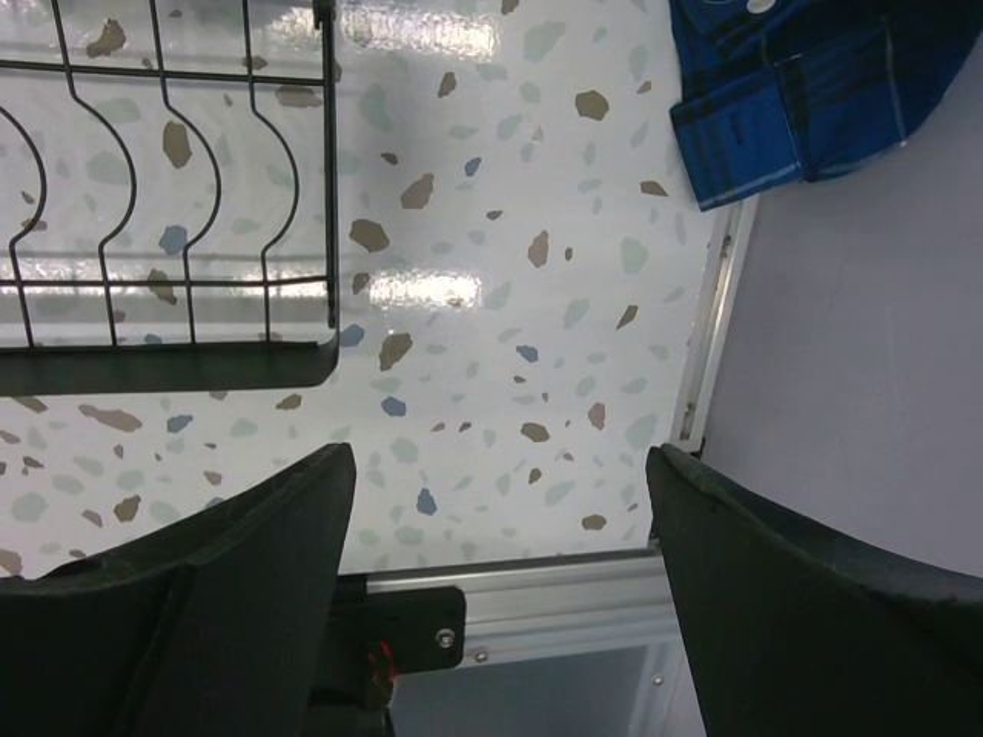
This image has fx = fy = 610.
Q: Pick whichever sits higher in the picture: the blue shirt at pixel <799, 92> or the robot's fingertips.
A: the blue shirt at pixel <799, 92>
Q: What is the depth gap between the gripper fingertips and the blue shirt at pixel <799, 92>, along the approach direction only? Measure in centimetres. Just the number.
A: 21.9
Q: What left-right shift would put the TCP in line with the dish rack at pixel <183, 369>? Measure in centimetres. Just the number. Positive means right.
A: -15.0
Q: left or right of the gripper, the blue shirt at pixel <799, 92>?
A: right
